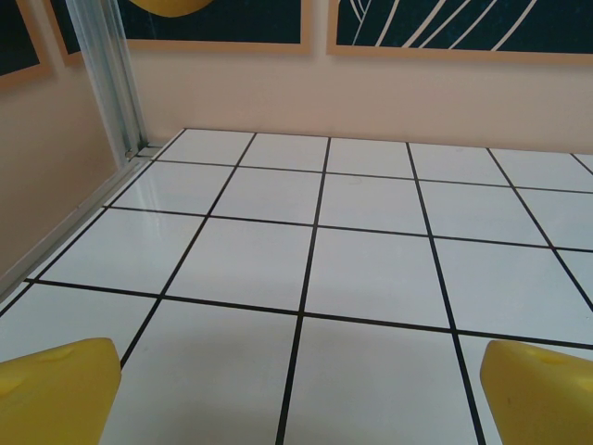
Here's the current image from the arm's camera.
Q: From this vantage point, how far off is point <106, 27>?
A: 42.9 cm
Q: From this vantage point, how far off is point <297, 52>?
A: 43.5 cm
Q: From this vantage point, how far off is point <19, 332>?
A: 23.2 cm
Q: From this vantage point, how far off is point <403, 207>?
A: 35.2 cm
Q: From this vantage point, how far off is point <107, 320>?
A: 24.1 cm
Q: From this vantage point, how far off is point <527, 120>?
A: 44.4 cm
